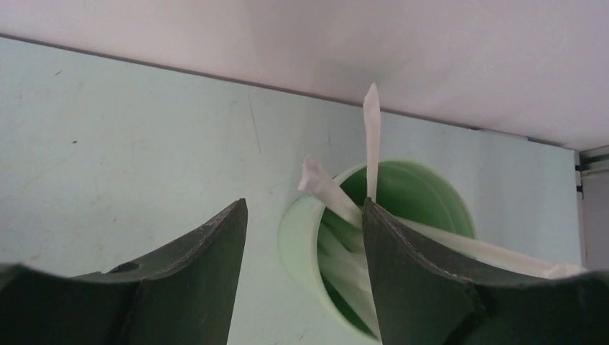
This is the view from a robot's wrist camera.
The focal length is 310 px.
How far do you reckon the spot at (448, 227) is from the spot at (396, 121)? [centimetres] 19.2 centimetres.
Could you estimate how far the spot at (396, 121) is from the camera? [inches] 14.5 inches.
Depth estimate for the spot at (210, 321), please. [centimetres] 9.1 centimetres.
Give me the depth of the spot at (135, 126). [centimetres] 30.4 centimetres.
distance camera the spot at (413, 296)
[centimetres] 8.0 centimetres.
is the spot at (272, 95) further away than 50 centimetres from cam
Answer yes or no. No.
